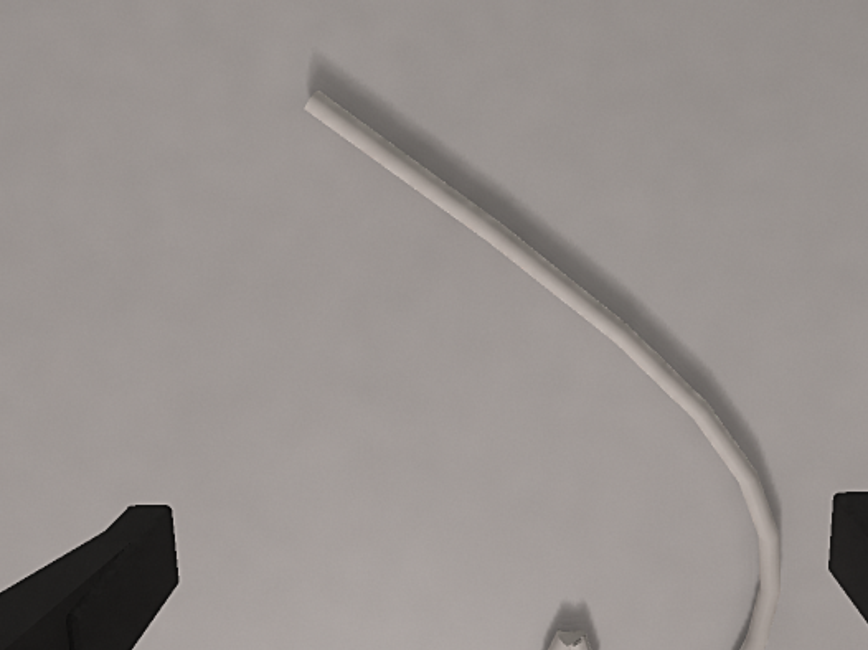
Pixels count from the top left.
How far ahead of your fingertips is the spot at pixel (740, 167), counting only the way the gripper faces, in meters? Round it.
0.07 meters
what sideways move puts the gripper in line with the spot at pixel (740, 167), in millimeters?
right: 54 millimeters
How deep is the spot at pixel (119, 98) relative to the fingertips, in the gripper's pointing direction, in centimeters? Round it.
7 centimeters
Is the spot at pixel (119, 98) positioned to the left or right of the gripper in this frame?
left
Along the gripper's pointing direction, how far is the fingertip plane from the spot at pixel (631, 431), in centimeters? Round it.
7 centimeters
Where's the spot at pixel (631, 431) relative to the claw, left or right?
right
